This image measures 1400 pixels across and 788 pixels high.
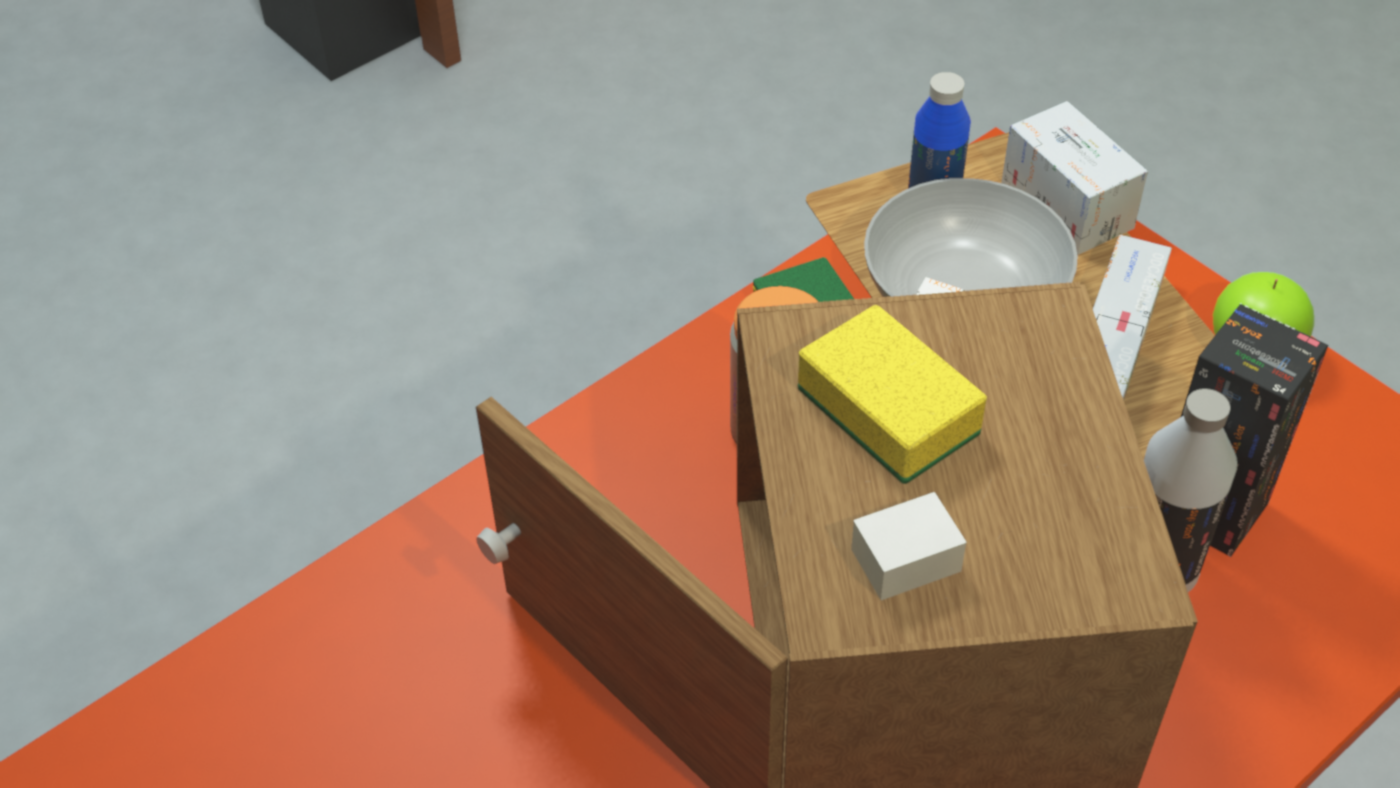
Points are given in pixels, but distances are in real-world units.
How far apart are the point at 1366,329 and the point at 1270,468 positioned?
5.351 feet

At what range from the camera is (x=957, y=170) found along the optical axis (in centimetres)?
162.2

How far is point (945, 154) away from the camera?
1601 millimetres

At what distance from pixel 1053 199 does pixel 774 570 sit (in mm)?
476

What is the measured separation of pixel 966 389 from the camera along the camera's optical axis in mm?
1167

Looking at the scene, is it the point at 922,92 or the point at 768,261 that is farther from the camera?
the point at 922,92

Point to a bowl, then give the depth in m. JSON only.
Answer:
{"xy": [967, 239], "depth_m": 1.626}

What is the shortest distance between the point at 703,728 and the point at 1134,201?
69.5 centimetres

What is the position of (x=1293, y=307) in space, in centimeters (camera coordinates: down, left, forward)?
(-7.3, -49.9, 148.0)

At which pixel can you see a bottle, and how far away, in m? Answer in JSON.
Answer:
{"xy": [1192, 477], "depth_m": 1.271}

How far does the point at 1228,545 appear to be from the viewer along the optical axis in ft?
4.577

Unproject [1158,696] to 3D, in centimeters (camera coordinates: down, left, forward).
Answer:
(19.8, -29.9, 115.1)

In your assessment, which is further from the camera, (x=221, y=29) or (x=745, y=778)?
(x=221, y=29)

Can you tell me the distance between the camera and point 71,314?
9.511ft

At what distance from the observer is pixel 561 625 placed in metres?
1.327

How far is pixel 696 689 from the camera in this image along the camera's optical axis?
3.889 ft

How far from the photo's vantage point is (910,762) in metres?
1.186

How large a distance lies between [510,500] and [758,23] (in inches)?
89.58

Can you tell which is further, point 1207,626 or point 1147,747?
point 1207,626
